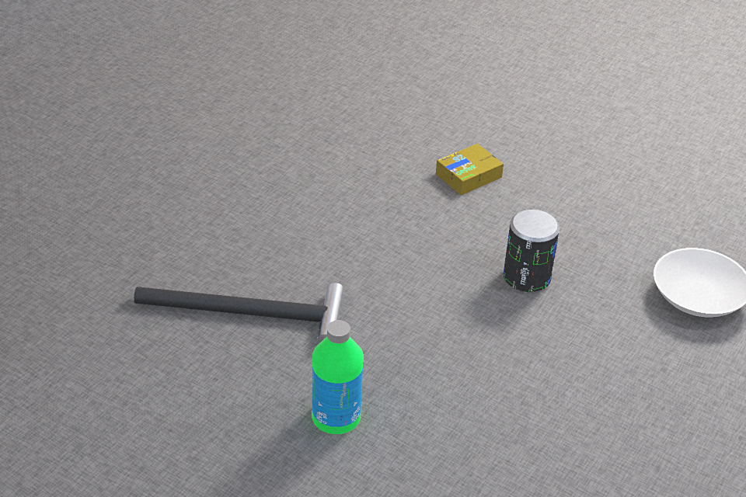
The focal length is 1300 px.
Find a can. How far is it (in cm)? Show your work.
Pixel: (531, 251)
Edge pixels: (525, 292), (537, 210)
Apparent size = sqrt((537 - 525)^2 + (292 - 210)^2) = 83 px
Actual size ≈ 12.7 cm
Distance = focal length * actual size / apparent size = 1300 * 12.7 / 83 = 198.9 cm
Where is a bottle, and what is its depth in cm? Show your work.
Pixel: (337, 380)
Edge pixels: (312, 376), (361, 377)
Apparent size = sqrt((361 - 312)^2 + (377 - 376)^2) = 49 px
Actual size ≈ 6.4 cm
Distance = focal length * actual size / apparent size = 1300 * 6.4 / 49 = 169.8 cm
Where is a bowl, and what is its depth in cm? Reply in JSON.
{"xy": [701, 282], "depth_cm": 200.5}
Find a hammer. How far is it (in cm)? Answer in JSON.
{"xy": [249, 305], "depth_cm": 190.1}
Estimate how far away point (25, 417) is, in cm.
175.3
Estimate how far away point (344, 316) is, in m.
1.92
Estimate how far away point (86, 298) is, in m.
1.93
